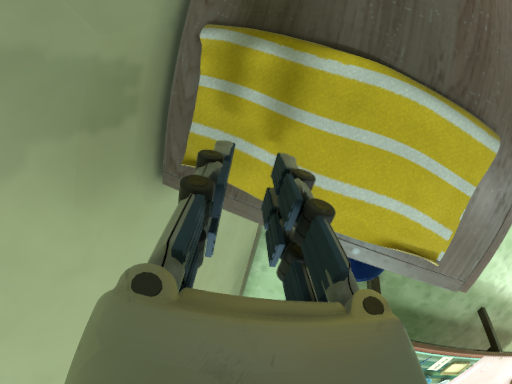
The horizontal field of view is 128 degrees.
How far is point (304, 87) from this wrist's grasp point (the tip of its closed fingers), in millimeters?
106

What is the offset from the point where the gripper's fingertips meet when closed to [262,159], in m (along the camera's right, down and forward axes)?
(0.011, -0.031, 0.069)

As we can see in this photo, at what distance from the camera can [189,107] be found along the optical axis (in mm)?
228

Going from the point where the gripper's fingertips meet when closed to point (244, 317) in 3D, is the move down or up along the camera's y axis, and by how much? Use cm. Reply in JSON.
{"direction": "down", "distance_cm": 2.8}

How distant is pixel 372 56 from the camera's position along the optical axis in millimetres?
153

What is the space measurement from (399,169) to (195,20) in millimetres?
251

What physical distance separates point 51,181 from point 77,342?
21.9 centimetres

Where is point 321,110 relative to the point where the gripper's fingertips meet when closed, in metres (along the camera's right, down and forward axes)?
(0.061, -0.070, 0.035)

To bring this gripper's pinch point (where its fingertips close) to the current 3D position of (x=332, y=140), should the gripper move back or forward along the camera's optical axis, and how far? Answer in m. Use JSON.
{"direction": "forward", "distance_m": 0.041}

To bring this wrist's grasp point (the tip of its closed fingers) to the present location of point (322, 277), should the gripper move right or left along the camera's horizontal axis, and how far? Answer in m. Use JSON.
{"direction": "right", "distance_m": 0.029}

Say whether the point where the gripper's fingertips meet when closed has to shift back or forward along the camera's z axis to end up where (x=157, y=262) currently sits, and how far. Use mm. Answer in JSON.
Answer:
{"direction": "back", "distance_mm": 89}

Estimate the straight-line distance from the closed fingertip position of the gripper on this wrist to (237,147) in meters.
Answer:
0.09

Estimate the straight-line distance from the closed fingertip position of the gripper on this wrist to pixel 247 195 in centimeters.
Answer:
9.1

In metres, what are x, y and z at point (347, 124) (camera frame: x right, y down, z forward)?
(0.078, -0.058, 0.180)

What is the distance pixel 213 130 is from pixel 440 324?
5.799 feet

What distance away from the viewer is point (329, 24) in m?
0.15

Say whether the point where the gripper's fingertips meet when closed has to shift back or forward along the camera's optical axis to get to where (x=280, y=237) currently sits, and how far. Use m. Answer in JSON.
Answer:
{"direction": "back", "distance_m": 0.027}

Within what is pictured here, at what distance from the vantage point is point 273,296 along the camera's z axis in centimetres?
135.6

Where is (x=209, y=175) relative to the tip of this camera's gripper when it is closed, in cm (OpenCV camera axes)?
(-1.7, -0.7, -4.3)

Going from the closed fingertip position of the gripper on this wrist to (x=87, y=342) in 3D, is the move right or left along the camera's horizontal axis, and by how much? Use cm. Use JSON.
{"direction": "left", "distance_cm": 2.8}
